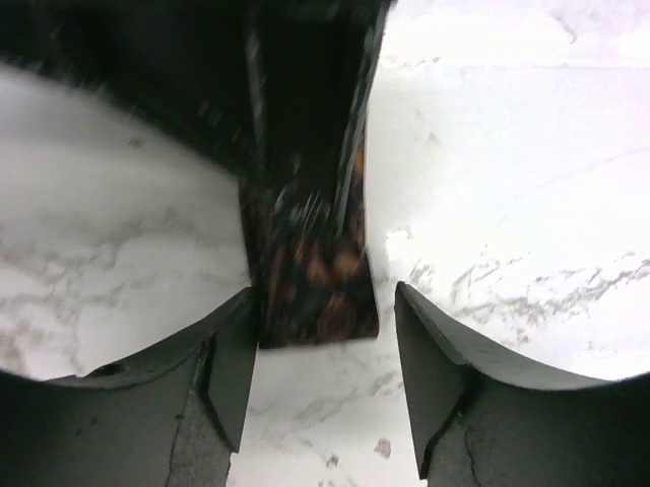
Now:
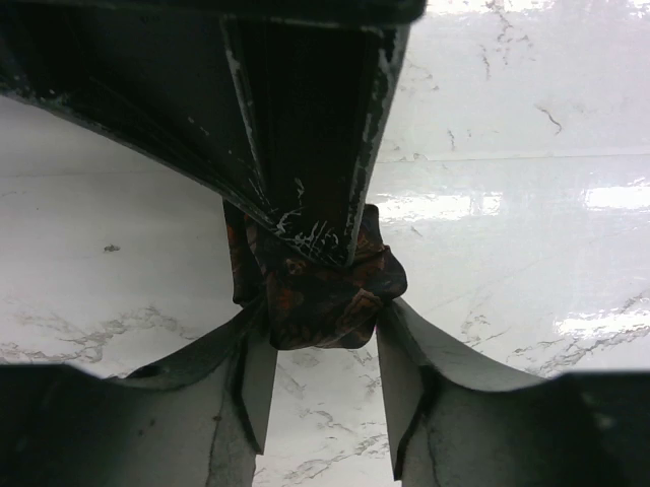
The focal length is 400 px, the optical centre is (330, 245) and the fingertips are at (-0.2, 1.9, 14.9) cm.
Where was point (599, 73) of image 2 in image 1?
out of view
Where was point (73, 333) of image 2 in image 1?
[90, 234]
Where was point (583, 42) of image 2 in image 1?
out of view
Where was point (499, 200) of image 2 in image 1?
[516, 110]
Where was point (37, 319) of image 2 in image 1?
[57, 216]
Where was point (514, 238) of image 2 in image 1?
[533, 152]
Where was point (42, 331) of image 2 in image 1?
[60, 229]
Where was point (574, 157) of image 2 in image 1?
[590, 68]
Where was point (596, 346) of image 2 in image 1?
[620, 279]
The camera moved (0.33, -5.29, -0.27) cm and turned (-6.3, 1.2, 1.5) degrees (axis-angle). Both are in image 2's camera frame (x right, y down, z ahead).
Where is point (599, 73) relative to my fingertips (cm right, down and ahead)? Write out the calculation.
In image 1: out of view, so can't triangulate
Depth ~ 13.5 cm
Right of the camera ~ 9.2 cm
Down from the camera ~ -5.9 cm
From the fingertips = (right, down, depth) - fingertips = (9.2, -5.9, 13.5) - (-0.2, 1.9, 14.9) = (9.4, -7.8, -1.4) cm
Between the fingers? no
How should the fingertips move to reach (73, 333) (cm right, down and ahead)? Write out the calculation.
In image 1: (90, 234)
Lens distortion: small
Without the rotation = (90, 234) rotated by (6.3, -1.2, -1.5) degrees = (76, 196)
Disparity in y = 196 - 333 = -137 px
Pixels from centre = 196 - 245 = -49 px
Depth = (focal length * move down - pixels from centre * move ahead) / disparity = (400 * (-5.29) - (-49) * (-0.27)) / (-137) = (-2116 - 13.23) / (-137) = -2129.23 / (-137) = 15.5 cm
Right of the camera ~ -10.1 cm
Down from the camera ~ 3.5 cm
From the fingertips = (right, down, depth) - fingertips = (-10.1, 3.5, 15.5) - (-0.2, 1.9, 14.9) = (-9.9, 1.6, 0.6) cm
Between the fingers? no
